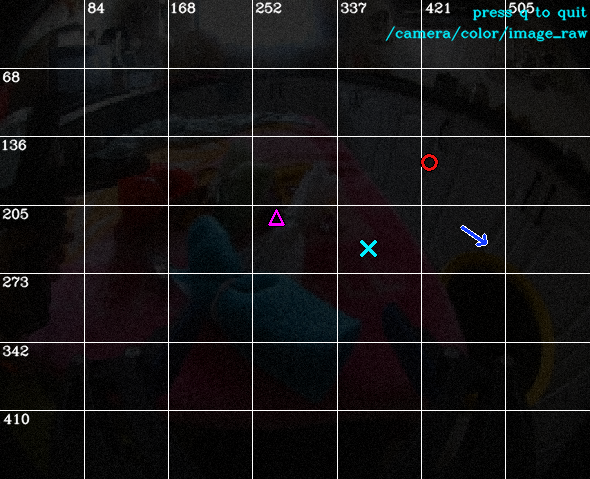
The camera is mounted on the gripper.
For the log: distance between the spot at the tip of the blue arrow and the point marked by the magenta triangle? 706 mm
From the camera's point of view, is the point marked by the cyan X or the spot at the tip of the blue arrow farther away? The spot at the tip of the blue arrow
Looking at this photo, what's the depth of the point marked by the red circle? 738 mm
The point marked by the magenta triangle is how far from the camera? 234 mm
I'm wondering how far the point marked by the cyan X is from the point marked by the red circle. 766 mm
